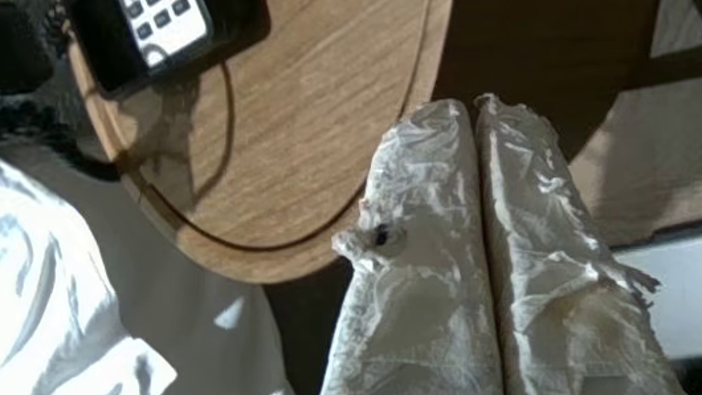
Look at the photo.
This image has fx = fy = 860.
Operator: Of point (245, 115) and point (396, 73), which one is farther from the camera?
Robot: point (245, 115)
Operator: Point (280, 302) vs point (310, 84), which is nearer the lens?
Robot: point (310, 84)
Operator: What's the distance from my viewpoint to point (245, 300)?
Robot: 99.3 centimetres
